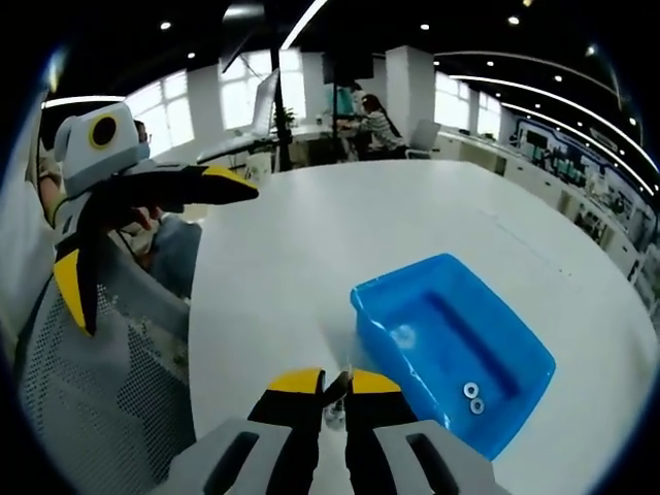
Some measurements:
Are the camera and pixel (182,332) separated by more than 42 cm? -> Nope.
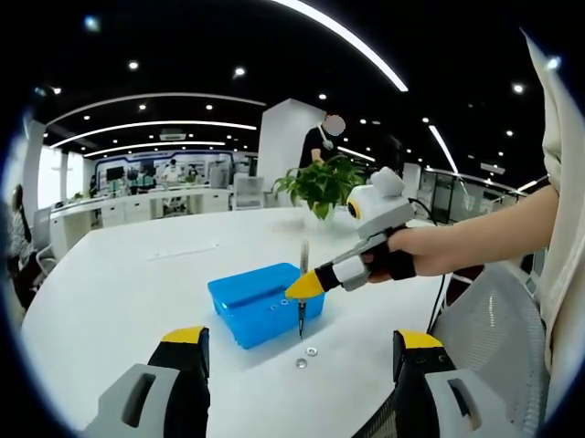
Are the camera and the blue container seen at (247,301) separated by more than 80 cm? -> Nope.
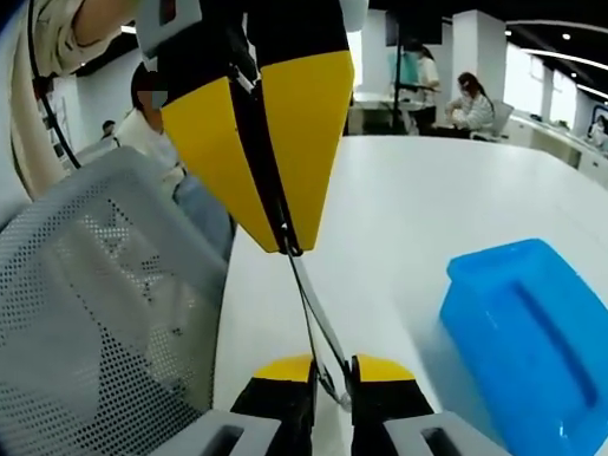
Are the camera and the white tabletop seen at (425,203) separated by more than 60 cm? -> Nope.
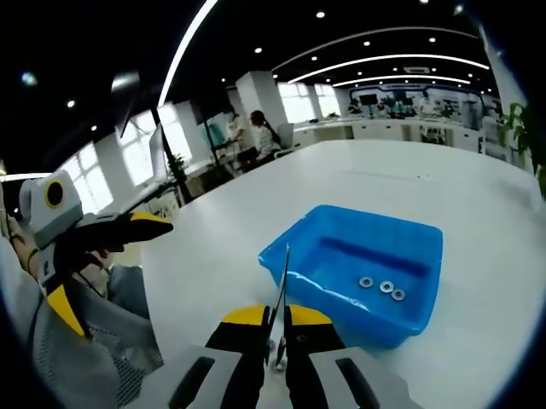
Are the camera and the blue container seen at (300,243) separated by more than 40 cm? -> Nope.
